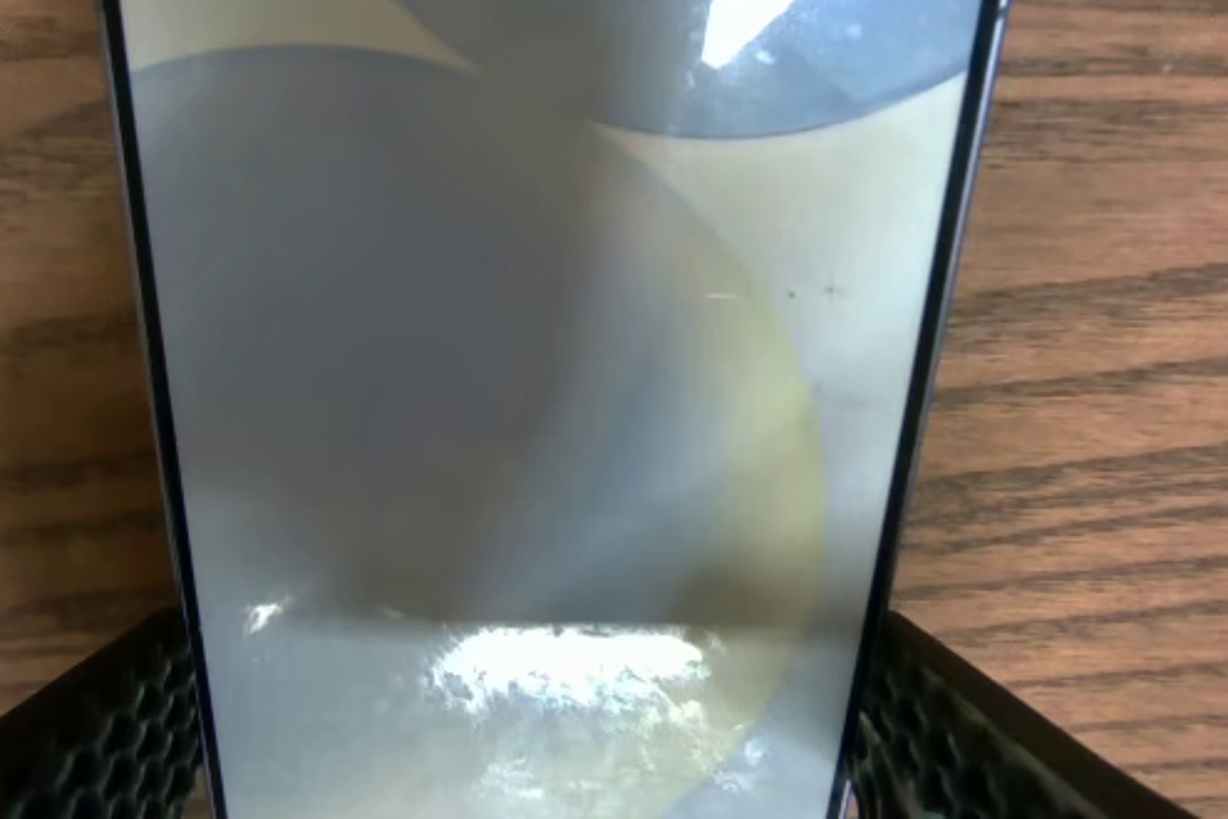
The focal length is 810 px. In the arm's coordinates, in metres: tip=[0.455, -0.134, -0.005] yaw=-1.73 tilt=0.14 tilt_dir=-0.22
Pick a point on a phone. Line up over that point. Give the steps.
Phone: at (549, 165)
Spot straight below the gripper: (497, 658)
Offset right in the image ≈ 0.003 m
Offset up in the image ≈ 0.057 m
Image right, in the arm's axes = (cos(yaw), sin(yaw)) = (cos(-1.73), sin(-1.73)) = (-0.159, -0.987)
Image up, in the arm's axes = (-sin(yaw), cos(yaw)) = (0.987, -0.159)
Move = offset right * image right + offset up * image up = 0.003 * (-0.159, -0.987) + 0.057 * (0.987, -0.159) = (0.056, -0.012) m
New position = tip + move = (0.455, -0.134) + (0.056, -0.012) = (0.511, -0.146) m
Length of the move = sqrt(0.056^2 + (-0.012)^2) = 0.057 m
Lined up already (within 0.02 m)? 0.057 >= 0.02, so no
